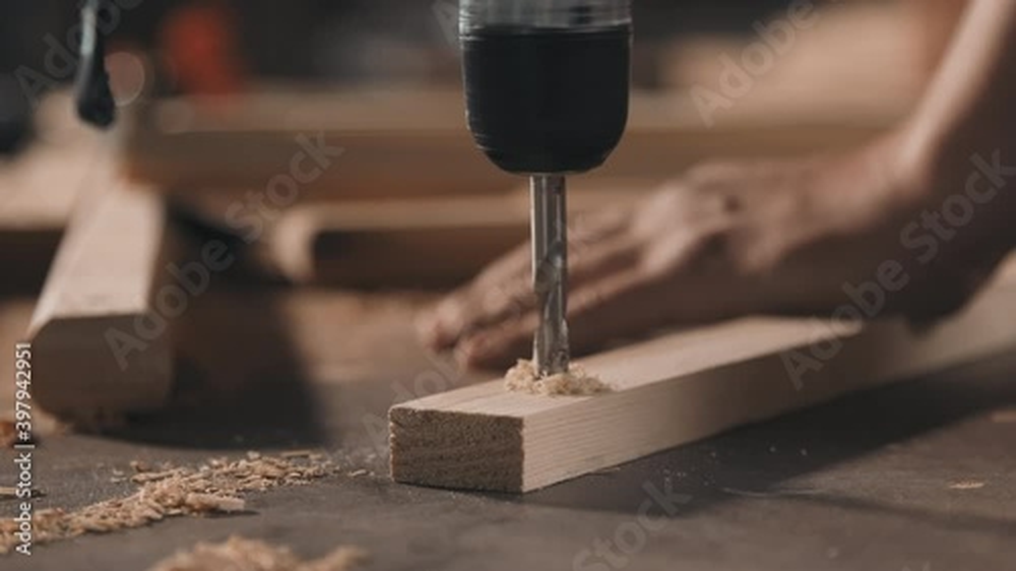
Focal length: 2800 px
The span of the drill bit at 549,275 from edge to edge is 0.8 cm.
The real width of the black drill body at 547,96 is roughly 4.0 cm.
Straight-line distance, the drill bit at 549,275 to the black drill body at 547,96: 5.7 cm.
